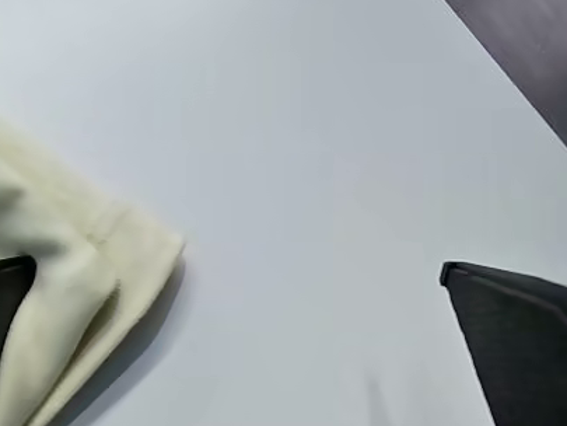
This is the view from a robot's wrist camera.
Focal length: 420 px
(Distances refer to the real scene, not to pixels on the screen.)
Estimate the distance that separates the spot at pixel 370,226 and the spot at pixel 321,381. 5.8 centimeters.
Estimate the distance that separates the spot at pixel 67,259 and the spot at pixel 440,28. 22.8 centimeters.
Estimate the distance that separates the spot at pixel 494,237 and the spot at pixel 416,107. 6.5 centimeters.
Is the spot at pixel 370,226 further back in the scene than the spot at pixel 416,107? No.
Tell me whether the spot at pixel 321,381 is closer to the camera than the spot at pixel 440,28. Yes.
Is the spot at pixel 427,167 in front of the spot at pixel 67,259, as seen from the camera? No.
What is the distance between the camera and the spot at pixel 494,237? 18.9 centimeters.
